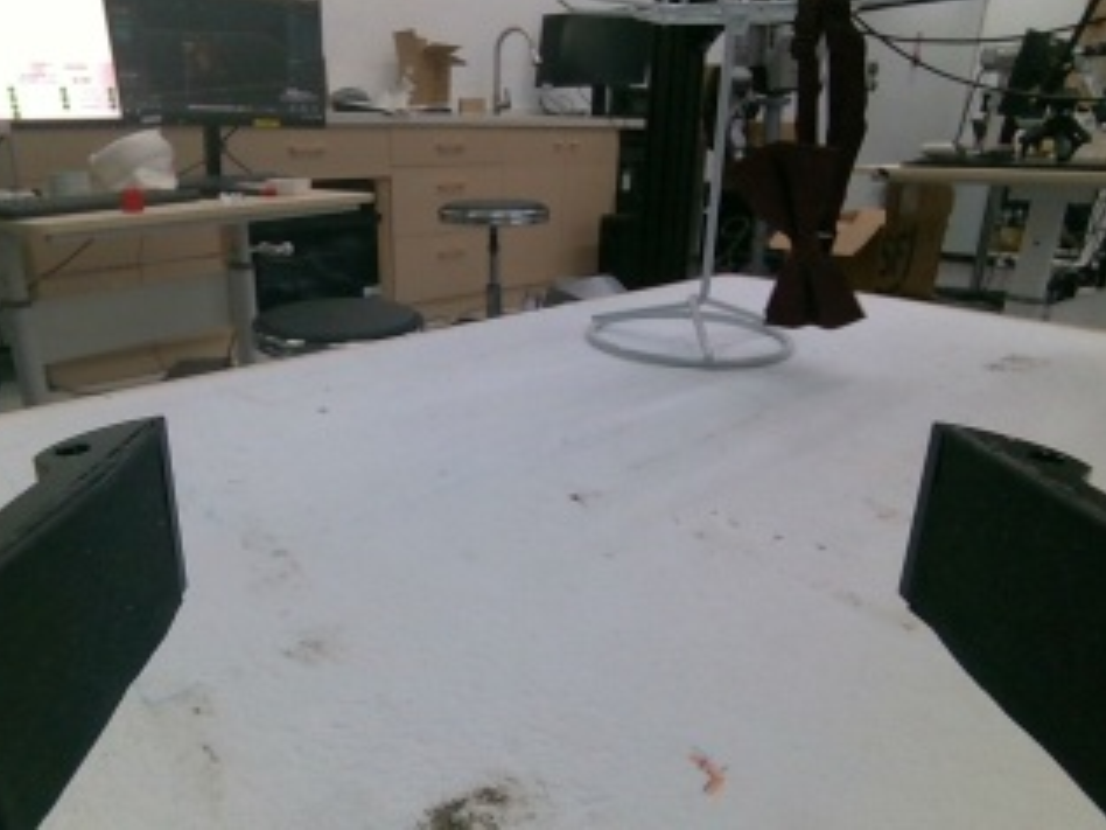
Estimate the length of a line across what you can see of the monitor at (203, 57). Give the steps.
Real size ≈ 52.2 cm
Edge pixels: (117, 57), (323, 57)
Size in the image = 323 - 117 = 206 px
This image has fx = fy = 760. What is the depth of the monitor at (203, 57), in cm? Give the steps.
Depth = focal length · real size / size in the image = 760 · 52.2 / 206 = 192.6 cm
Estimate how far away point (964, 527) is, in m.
0.080
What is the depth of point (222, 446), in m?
0.355
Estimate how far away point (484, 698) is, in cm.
19.7
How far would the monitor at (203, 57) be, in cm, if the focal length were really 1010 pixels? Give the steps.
Depth = focal length · real size / size in the image = 1010 · 52.2 / 206 = 255.9 cm
